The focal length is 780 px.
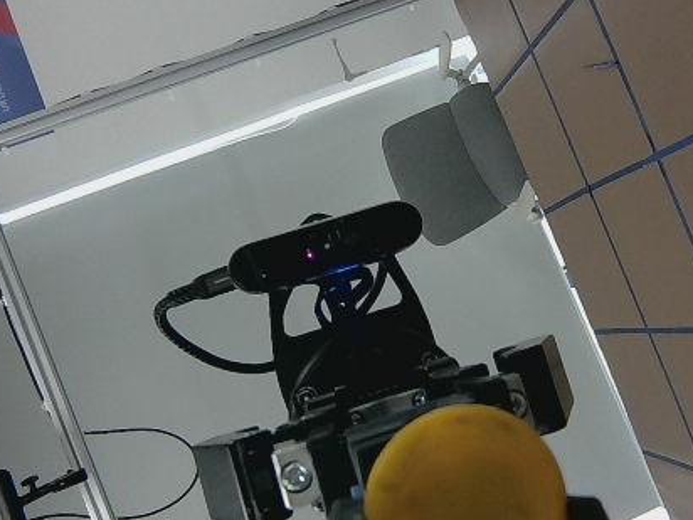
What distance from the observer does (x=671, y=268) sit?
1.038 m

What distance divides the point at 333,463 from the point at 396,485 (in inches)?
3.36

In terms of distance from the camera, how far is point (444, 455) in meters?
0.143

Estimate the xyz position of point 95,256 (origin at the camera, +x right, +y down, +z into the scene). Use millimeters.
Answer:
(-797, -11, 2562)

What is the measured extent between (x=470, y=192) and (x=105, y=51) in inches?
51.75

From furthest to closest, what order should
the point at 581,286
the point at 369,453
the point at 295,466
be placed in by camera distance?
the point at 581,286, the point at 295,466, the point at 369,453

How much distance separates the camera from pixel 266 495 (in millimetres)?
248

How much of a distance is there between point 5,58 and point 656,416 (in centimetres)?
232.0

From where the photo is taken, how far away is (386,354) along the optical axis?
316 mm

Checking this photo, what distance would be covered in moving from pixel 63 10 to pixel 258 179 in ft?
2.803

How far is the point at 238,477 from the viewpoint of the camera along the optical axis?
0.247 meters

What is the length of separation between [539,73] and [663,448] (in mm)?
671

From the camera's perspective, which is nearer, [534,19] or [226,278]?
[226,278]

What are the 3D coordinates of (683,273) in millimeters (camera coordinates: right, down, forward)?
(448, 18, 1011)

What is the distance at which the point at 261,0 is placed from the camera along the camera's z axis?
271.0 cm

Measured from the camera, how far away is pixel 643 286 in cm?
114.6

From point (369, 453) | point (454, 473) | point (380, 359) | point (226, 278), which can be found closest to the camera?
point (454, 473)

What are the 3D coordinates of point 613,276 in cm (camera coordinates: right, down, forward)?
(43.0, 2.7, 123.6)

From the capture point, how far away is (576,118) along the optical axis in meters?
1.144

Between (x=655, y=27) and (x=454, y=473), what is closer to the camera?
(x=454, y=473)

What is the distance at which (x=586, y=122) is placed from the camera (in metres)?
1.116

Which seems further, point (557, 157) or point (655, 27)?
point (557, 157)

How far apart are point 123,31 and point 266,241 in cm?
256.1
